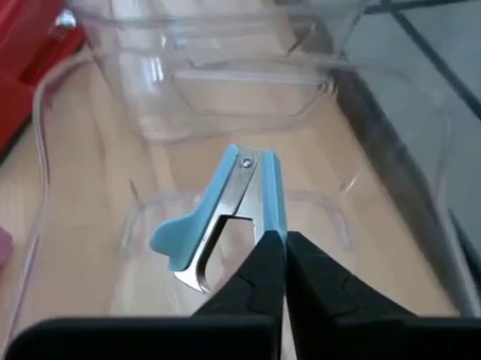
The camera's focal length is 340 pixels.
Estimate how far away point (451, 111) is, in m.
1.44
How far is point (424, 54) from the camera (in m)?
1.62
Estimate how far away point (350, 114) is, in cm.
27.5
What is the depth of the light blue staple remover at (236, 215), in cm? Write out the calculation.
Actual span ≈ 5.7 cm
Endpoints: (180, 280), (279, 167)
Apparent span = sqrt((279 - 180)^2 + (280 - 167)^2) = 150 px
Distance from the camera = focal length * actual span / apparent span = 340 * 5.7 / 150 = 12.9 cm
